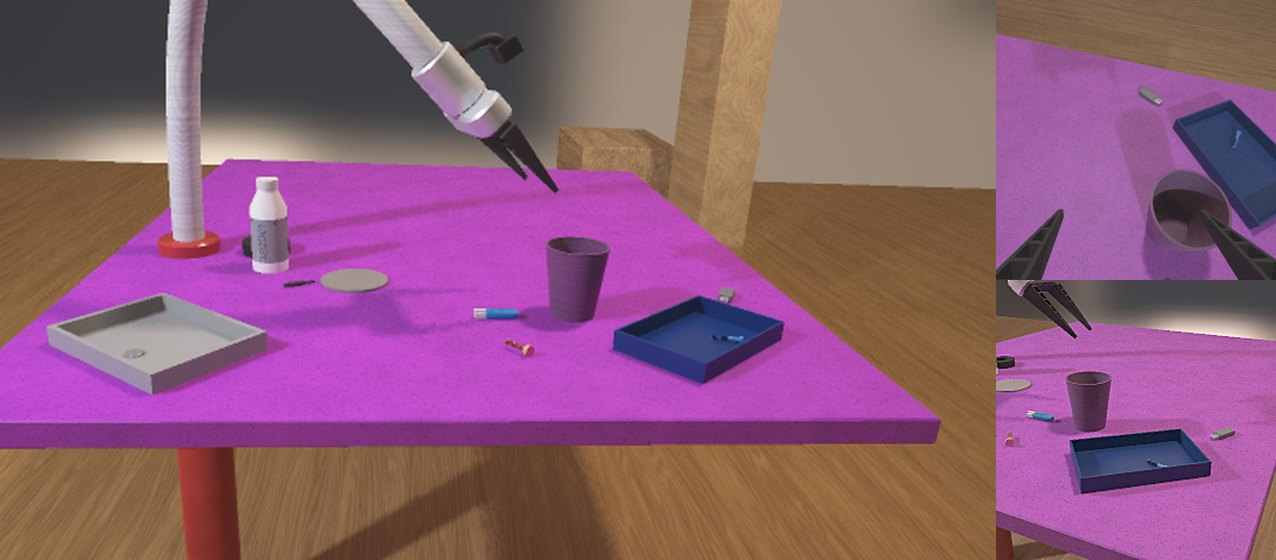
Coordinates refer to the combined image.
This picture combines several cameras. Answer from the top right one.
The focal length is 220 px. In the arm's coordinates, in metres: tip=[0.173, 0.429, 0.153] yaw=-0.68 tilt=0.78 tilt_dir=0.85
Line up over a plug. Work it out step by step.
Plug: at (1149, 95)
Where the gripper would land if it went straight down: (1117, 247)
Offset right in the image ≈ 0.065 m
Offset up in the image ≈ 0.268 m
Image right, in the arm's axes = (cos(yaw), sin(yaw)) = (cos(-0.68), sin(-0.68)) = (0.778, -0.629)
Image up, in the arm's axes = (-sin(yaw), cos(yaw)) = (0.629, 0.778)
Move = offset right · image right + offset up · image up = 0.065 · (0.778, -0.629) + 0.268 · (0.629, 0.778) = (0.219, 0.168) m
Goal = tip + move = (0.173, 0.429) + (0.219, 0.168) = (0.392, 0.597) m
Distance to move = √(0.219² + 0.168²) = 0.276 m
Lined up to begin with (within 0.02 m)? 0.276 ≥ 0.02, so no
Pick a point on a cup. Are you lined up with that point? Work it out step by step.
Cup: at (1184, 211)
Where the gripper would land if it went straight down: (1117, 247)
Offset right in the image ≈ 0.090 m
Offset up in the image ≈ 0.045 m
Image right, in the arm's axes = (cos(yaw), sin(yaw)) = (cos(-0.68), sin(-0.68)) = (0.778, -0.629)
Image up, in the arm's axes = (-sin(yaw), cos(yaw)) = (0.629, 0.778)
Move = offset right · image right + offset up · image up = 0.090 · (0.778, -0.629) + 0.045 · (0.629, 0.778) = (0.098, -0.022) m
Goal = tip + move = (0.173, 0.429) + (0.098, -0.022) = (0.271, 0.407) m
Distance to move = √(0.098² + (-0.022)²) = 0.100 m
Lined up (within 0.02 m)? 0.100 ≥ 0.02, so no
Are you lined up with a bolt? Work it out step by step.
Bolt: at (1236, 138)
Where the gripper would land if it went straight down: (1117, 247)
Offset right in the image ≈ 0.207 m
Offset up in the image ≈ 0.171 m
Image right, in the arm's axes = (cos(yaw), sin(yaw)) = (cos(-0.68), sin(-0.68)) = (0.778, -0.629)
Image up, in the arm's axes = (-sin(yaw), cos(yaw)) = (0.629, 0.778)
Move = offset right · image right + offset up · image up = 0.207 · (0.778, -0.629) + 0.171 · (0.629, 0.778) = (0.269, 0.003) m
Goal = tip + move = (0.173, 0.429) + (0.269, 0.003) = (0.442, 0.432) m
Distance to move = √(0.269² + 0.003²) = 0.269 m
Lined up (within 0.02 m)? 0.269 ≥ 0.02, so no
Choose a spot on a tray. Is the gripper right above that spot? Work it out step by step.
Tray: at (1241, 164)
Where the gripper would land if it went straight down: (1117, 247)
Offset right in the image ≈ 0.204 m
Offset up in the image ≈ 0.125 m
Image right, in the arm's axes = (cos(yaw), sin(yaw)) = (cos(-0.68), sin(-0.68)) = (0.778, -0.629)
Image up, in the arm's axes = (-sin(yaw), cos(yaw)) = (0.629, 0.778)
Move = offset right · image right + offset up · image up = 0.204 · (0.778, -0.629) + 0.125 · (0.629, 0.778) = (0.237, -0.031) m
Goal = tip + move = (0.173, 0.429) + (0.237, -0.031) = (0.410, 0.398) m
Distance to move = √(0.237² + (-0.031)²) = 0.239 m
Lined up (within 0.02 m)? 0.239 ≥ 0.02, so no
